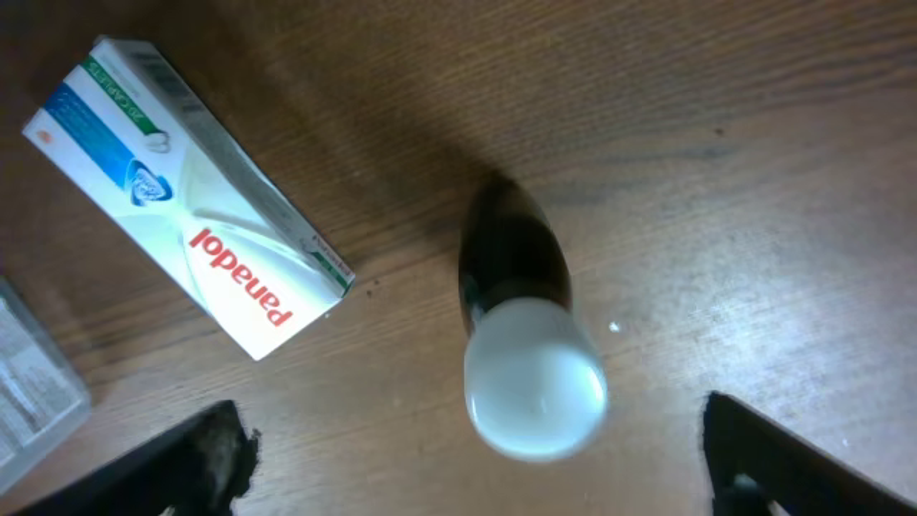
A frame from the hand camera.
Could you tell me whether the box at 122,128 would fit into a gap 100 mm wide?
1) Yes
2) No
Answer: 1)
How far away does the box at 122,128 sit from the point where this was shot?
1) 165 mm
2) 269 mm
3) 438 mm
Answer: 1)
